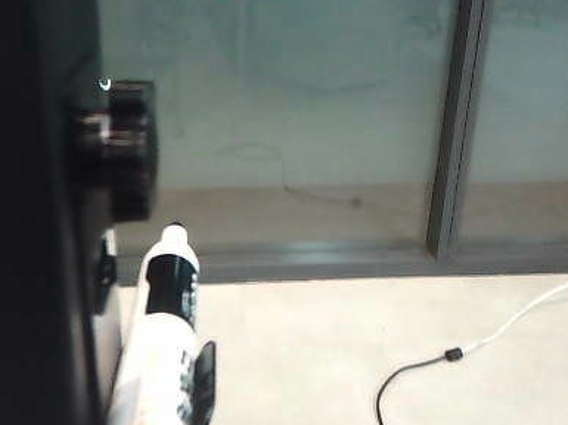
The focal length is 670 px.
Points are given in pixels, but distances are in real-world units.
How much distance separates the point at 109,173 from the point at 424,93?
5.841ft

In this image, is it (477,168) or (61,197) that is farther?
(477,168)

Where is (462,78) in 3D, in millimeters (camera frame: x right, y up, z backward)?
(452, 340, -1768)

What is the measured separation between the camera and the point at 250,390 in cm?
144.5

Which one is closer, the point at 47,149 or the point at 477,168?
the point at 47,149

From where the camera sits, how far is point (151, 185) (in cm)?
10.1

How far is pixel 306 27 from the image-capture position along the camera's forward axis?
169.4 cm

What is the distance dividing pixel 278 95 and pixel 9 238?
169.8 centimetres

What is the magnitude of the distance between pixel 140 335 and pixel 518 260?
1961 mm

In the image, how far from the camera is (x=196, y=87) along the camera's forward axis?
5.653ft

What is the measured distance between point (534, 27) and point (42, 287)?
1.848 metres

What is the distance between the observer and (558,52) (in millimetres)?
1788

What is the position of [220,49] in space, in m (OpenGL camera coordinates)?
(-0.160, 0.412, -1.690)

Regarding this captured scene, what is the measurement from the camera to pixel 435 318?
174.0cm

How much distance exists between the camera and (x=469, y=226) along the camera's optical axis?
196.9 centimetres

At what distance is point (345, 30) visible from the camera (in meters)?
1.711

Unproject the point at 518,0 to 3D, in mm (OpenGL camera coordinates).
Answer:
(572, 520, -1721)

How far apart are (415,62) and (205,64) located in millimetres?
538

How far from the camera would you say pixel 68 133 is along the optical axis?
0.089 m

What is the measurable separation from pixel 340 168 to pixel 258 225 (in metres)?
0.276
